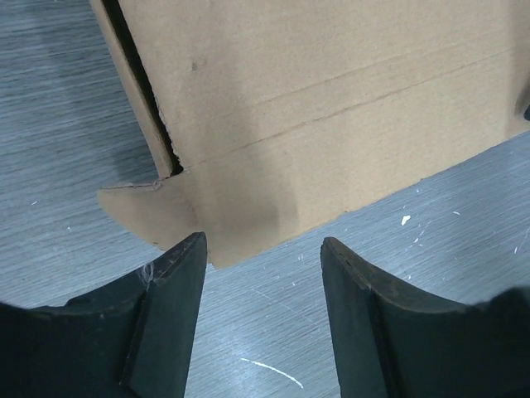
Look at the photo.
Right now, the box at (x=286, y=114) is 5.7 centimeters from the gripper tips.
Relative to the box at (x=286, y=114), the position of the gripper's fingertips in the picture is lower.
